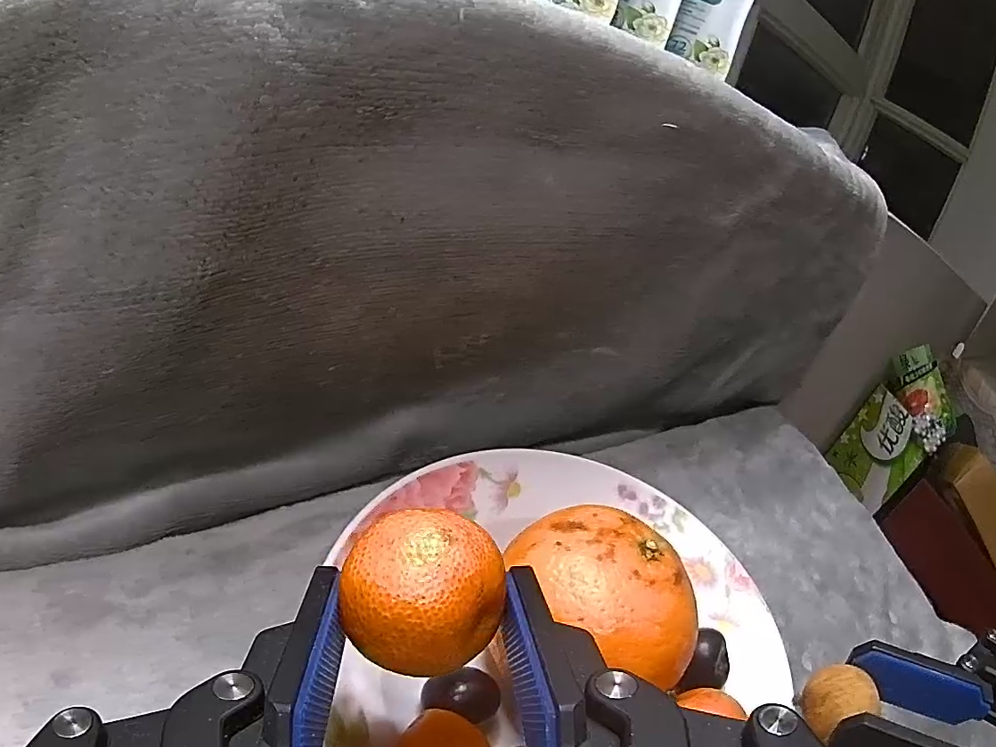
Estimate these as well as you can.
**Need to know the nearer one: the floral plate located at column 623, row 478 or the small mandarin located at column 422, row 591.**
The small mandarin

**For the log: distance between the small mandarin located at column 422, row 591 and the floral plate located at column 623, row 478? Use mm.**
150 mm

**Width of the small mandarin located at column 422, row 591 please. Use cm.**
3.2 cm

